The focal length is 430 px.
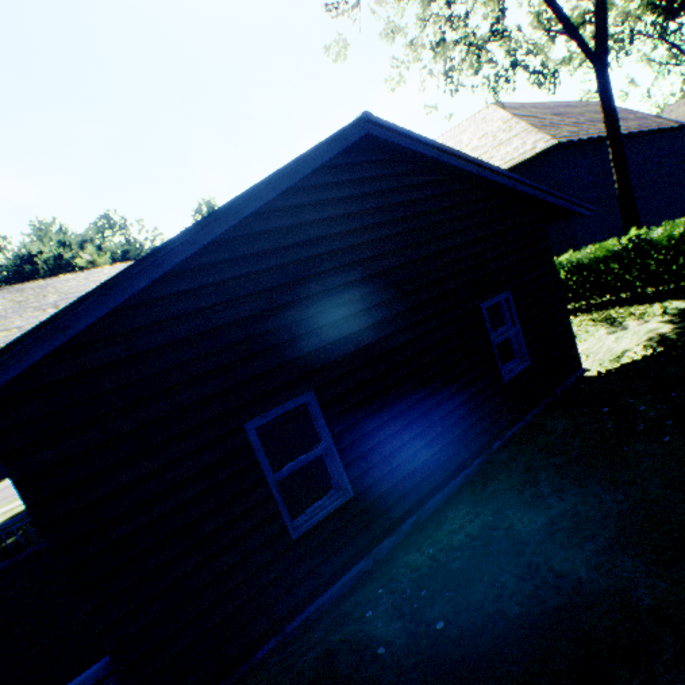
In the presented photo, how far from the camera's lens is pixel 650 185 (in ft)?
81.3

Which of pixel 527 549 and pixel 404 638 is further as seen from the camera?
pixel 527 549

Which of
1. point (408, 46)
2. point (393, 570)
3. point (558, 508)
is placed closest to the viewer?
point (558, 508)

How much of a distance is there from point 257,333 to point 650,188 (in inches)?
1119

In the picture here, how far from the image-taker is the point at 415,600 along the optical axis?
437 cm

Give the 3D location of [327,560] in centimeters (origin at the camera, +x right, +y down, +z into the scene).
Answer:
(-19, 287, 551)

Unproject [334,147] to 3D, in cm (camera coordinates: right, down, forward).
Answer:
(-9, -248, 579)

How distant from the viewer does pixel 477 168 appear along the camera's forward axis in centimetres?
755

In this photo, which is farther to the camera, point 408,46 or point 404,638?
point 408,46

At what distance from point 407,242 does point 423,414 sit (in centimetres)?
279

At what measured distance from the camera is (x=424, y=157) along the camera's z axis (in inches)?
272

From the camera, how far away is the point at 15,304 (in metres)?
7.10

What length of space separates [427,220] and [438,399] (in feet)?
9.93

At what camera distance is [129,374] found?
4536 mm

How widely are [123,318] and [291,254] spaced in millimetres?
2182

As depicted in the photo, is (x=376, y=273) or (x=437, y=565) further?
(x=376, y=273)

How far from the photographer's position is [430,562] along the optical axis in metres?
5.05

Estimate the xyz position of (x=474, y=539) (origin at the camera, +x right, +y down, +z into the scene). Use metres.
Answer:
(1.54, 2.30, 4.79)

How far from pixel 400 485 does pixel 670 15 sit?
44081 mm

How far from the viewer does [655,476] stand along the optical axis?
465 cm

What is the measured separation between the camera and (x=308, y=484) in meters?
9.38

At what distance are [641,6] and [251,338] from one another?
44040mm

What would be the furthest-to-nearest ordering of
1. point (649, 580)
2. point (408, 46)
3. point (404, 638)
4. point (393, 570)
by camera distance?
point (408, 46)
point (393, 570)
point (404, 638)
point (649, 580)
